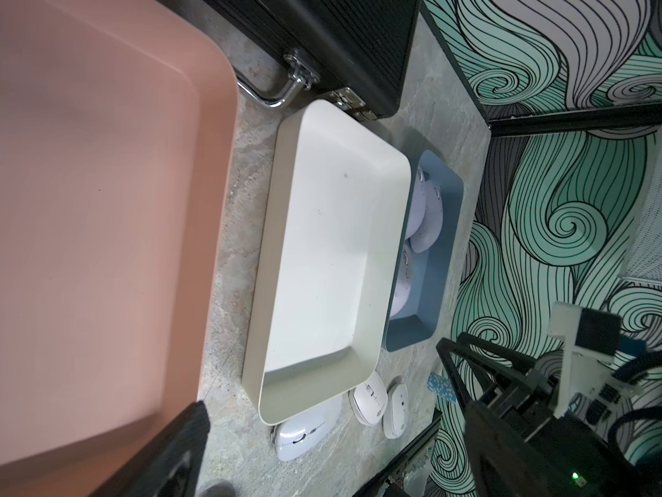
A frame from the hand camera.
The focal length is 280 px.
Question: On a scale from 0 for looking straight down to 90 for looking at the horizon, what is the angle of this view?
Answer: 48 degrees.

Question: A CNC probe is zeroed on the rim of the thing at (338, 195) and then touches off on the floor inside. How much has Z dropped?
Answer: 3.7 centimetres.

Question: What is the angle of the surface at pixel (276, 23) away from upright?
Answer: 7 degrees.

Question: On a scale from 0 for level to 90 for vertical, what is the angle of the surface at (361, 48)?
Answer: 1 degree.

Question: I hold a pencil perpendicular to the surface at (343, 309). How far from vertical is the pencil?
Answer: 0 degrees.

